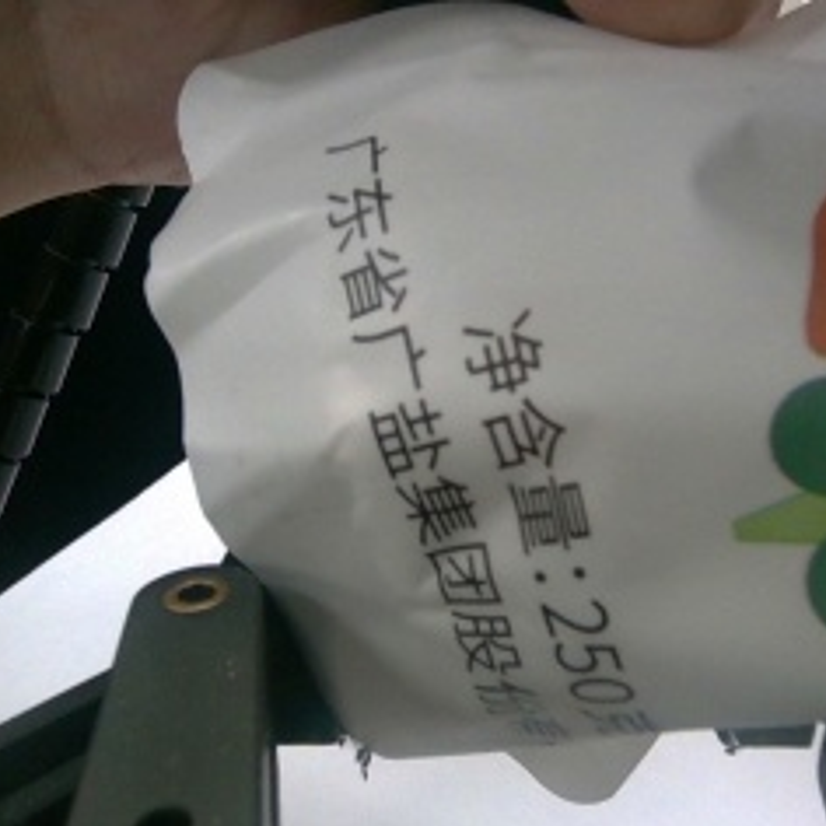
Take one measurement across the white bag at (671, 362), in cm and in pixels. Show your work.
True size ≈ 6.1 cm
Opposite edges: (666, 50), (677, 729)
Size in pixels = √((677 - 666)² + (729 - 50)²) = 679 px
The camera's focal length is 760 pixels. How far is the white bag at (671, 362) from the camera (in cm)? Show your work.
Distance = focal length · true size / size in pixels = 760 · 6.1 / 679 = 6.8 cm
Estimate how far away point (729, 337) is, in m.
0.06
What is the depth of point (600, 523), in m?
0.06
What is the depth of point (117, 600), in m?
0.37
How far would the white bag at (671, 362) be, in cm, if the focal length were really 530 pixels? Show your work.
Distance = focal length · true size / size in pixels = 530 · 6.1 / 679 = 4.8 cm
